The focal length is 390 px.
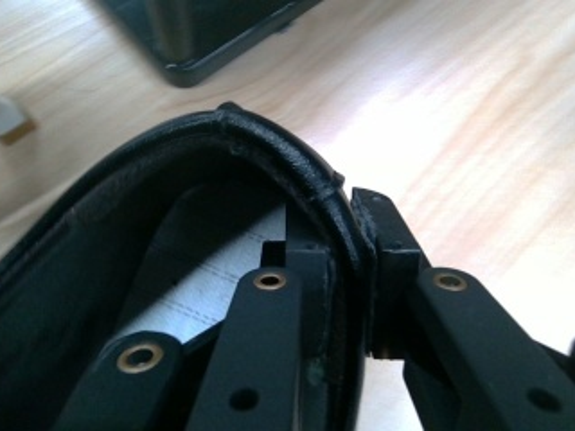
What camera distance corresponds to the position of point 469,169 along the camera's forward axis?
20.2 centimetres

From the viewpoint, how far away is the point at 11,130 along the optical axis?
0.170m

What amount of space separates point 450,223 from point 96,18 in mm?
205

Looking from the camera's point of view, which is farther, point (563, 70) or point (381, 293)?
point (563, 70)

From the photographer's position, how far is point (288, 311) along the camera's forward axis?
67 mm

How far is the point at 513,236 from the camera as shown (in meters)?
0.195

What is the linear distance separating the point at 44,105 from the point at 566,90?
28.2 centimetres

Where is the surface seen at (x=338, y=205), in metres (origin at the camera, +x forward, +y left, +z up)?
(0.086, -0.011, 0.002)

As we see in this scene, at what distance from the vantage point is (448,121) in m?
0.208

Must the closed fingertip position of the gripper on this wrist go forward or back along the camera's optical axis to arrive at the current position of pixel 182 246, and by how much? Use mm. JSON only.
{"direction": "forward", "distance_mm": 59}

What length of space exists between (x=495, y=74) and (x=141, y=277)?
219 mm

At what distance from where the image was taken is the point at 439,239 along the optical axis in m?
0.189

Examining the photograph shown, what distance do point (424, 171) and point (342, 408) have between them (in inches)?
5.56

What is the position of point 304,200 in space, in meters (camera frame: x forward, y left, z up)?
(0.088, -0.004, 0.003)

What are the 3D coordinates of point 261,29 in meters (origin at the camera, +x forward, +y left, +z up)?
(0.198, 0.013, 0.095)

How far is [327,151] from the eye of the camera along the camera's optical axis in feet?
0.635

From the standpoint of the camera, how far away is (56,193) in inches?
6.75

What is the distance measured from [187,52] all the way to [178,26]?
0.017 m

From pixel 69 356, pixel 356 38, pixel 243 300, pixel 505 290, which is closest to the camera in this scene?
pixel 243 300

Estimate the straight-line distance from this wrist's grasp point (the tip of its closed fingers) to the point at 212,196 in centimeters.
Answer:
7.7

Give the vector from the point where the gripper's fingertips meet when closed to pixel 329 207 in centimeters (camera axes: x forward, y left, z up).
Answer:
(-2.5, 0.3, 0.4)

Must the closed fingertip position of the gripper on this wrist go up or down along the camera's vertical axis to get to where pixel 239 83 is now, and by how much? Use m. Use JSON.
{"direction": "up", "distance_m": 0.069}

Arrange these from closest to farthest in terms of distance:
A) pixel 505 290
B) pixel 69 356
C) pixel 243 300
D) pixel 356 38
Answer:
pixel 243 300 → pixel 69 356 → pixel 505 290 → pixel 356 38

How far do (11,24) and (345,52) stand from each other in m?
0.166

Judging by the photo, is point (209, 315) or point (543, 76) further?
point (543, 76)

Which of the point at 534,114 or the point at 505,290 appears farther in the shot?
the point at 534,114

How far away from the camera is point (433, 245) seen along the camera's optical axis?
7.41 inches
